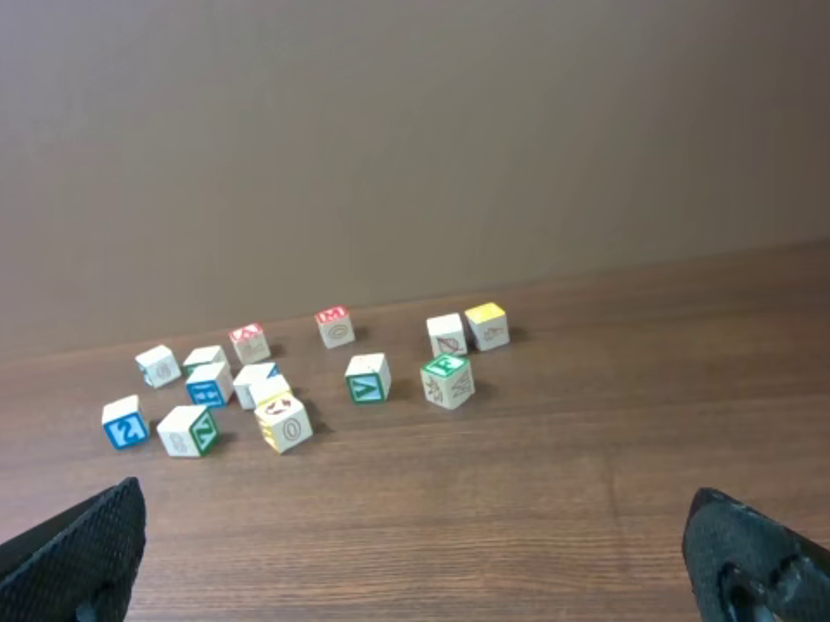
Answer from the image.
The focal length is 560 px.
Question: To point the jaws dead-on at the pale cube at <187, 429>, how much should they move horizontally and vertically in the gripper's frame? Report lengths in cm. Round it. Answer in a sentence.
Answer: To center the pale cube at <187, 429> on the tool axis, the gripper moves 18 cm left and 19 cm down.

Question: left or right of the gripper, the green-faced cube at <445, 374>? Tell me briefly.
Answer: Easy: right.

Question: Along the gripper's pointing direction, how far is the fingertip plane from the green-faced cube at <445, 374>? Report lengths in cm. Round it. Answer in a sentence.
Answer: That'd be 30 cm.

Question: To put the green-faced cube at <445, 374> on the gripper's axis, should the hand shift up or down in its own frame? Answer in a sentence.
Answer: To aim directly at the green-faced cube at <445, 374>, the end effector must shift, in its own frame, down.

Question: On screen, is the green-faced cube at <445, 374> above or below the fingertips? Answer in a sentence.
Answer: The green-faced cube at <445, 374> appears above the fingertips in the image.

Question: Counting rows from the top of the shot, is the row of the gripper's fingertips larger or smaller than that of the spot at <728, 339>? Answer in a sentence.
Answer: The row number is larger for the gripper's fingertips.

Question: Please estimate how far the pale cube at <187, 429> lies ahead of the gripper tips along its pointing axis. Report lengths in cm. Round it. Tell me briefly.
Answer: Close to 28 cm.

